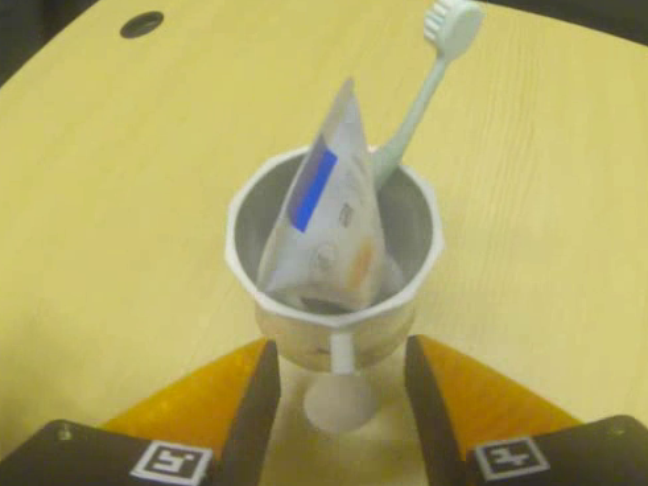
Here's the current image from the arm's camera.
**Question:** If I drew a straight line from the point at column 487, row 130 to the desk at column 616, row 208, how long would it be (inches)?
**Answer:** 5.5 in

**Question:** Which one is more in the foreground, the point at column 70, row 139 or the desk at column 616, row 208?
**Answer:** the desk at column 616, row 208

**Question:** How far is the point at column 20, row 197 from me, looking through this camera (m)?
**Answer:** 0.352 m

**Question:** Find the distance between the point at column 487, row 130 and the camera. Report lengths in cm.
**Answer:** 33.6 cm

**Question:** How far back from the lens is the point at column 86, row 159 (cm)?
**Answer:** 36.2 cm

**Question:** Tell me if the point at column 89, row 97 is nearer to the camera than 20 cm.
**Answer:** nope

